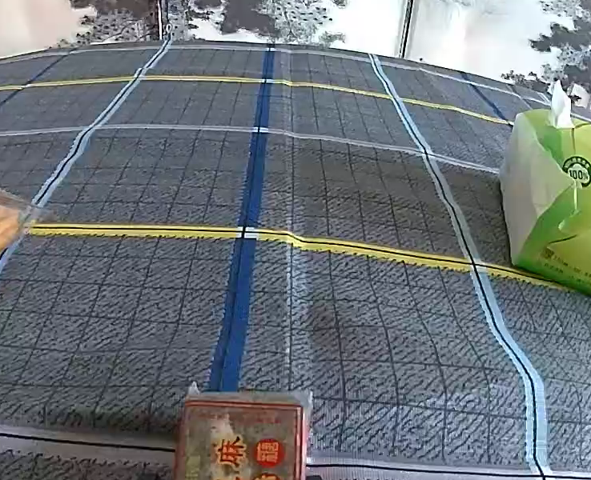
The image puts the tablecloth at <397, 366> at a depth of 159 mm.
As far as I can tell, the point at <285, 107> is 343 mm from the camera.
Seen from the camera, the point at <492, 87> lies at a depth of 493 mm.
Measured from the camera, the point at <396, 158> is 294 mm away.
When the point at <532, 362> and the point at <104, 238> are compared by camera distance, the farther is the point at <104, 238>.
